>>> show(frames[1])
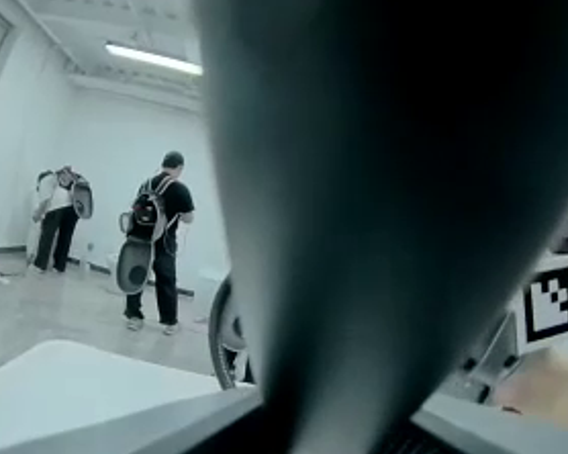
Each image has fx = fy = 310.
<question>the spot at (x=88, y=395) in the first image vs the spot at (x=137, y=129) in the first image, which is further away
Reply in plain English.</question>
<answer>The spot at (x=137, y=129) in the first image, I'd say.</answer>
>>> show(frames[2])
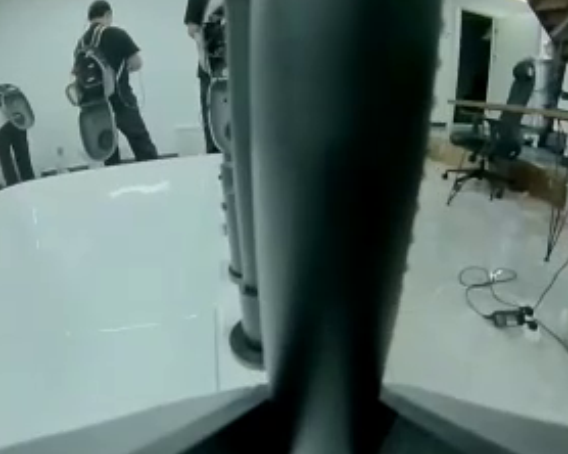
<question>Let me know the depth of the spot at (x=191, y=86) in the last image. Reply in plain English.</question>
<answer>It's 3.53 meters away.</answer>
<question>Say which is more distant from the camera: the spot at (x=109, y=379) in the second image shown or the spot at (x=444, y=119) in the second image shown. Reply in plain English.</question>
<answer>Looks like the spot at (x=444, y=119) in the second image shown.</answer>
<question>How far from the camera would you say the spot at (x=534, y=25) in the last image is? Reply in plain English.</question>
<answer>The camera is 3.11 meters from the spot at (x=534, y=25) in the last image.</answer>
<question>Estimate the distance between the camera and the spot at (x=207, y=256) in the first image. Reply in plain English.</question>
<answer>That's 4.03 meters.</answer>
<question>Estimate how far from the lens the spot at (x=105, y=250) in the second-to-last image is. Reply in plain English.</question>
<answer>It's roughly 3.93 meters from the lens.</answer>
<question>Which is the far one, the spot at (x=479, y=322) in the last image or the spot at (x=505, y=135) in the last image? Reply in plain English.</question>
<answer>The spot at (x=505, y=135) in the last image, by depth.</answer>
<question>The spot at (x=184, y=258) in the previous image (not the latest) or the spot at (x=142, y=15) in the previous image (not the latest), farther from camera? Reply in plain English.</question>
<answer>the spot at (x=184, y=258) in the previous image (not the latest)</answer>
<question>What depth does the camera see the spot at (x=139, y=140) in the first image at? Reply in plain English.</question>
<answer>It's 3.99 meters away.</answer>
